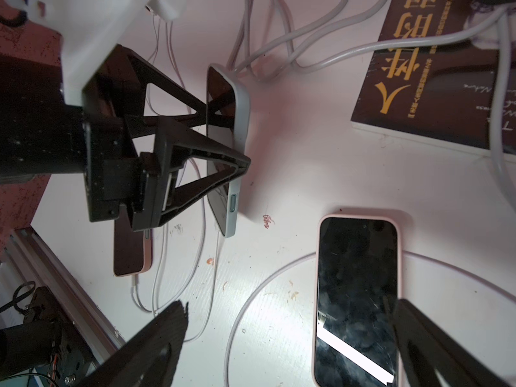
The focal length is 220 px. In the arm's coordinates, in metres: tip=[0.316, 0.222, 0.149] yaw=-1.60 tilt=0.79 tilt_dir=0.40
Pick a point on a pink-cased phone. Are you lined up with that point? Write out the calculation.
Pink-cased phone: pixel (356, 284)
Spot straight below the gripper: (338, 278)
Offset right in the image ≈ 0.016 m
Offset up in the image ≈ -0.005 m
Image right, in the arm's axes = (cos(yaw), sin(yaw)) = (cos(-1.60), sin(-1.60)) = (-0.029, -1.000)
Image up, in the arm's axes = (-sin(yaw), cos(yaw)) = (1.000, -0.029)
Move = offset right × image right + offset up × image up = 0.016 × (-0.029, -1.000) + (-0.005) × (1.000, -0.029) = (-0.005, -0.016) m
New position = tip + move = (0.316, 0.222) + (-0.005, -0.016) = (0.311, 0.206) m
Length of the move = √((-0.005)² + (-0.016)²) = 0.017 m
Lined up (within 0.02 m)? 0.017 < 0.02, so yes
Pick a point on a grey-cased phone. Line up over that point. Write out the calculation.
Grey-cased phone: pixel (240, 110)
Spot straight below the gripper: (338, 278)
Offset right in the image ≈ -0.045 m
Offset up in the image ≈ 0.116 m
Image right, in the arm's axes = (cos(yaw), sin(yaw)) = (cos(-1.60), sin(-1.60)) = (-0.029, -1.000)
Image up, in the arm's axes = (-sin(yaw), cos(yaw)) = (1.000, -0.029)
Move = offset right × image right + offset up × image up = -0.045 × (-0.029, -1.000) + 0.116 × (1.000, -0.029) = (0.117, 0.042) m
New position = tip + move = (0.316, 0.222) + (0.117, 0.042) = (0.433, 0.264) m
Length of the move = √(0.117² + 0.042²) = 0.124 m
Already lined up (within 0.02 m)? 0.124 ≥ 0.02, so no
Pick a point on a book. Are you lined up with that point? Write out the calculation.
Book: pixel (432, 110)
Spot straight below the gripper: (338, 278)
Offset right in the image ≈ 0.093 m
Offset up in the image ≈ 0.141 m
Image right, in the arm's axes = (cos(yaw), sin(yaw)) = (cos(-1.60), sin(-1.60)) = (-0.029, -1.000)
Image up, in the arm's axes = (-sin(yaw), cos(yaw)) = (1.000, -0.029)
Move = offset right × image right + offset up × image up = 0.093 × (-0.029, -1.000) + 0.141 × (1.000, -0.029) = (0.138, -0.097) m
New position = tip + move = (0.316, 0.222) + (0.138, -0.097) = (0.454, 0.125) m
Length of the move = √(0.138² + (-0.097)²) = 0.169 m
Lined up (within 0.02 m)? 0.169 ≥ 0.02, so no
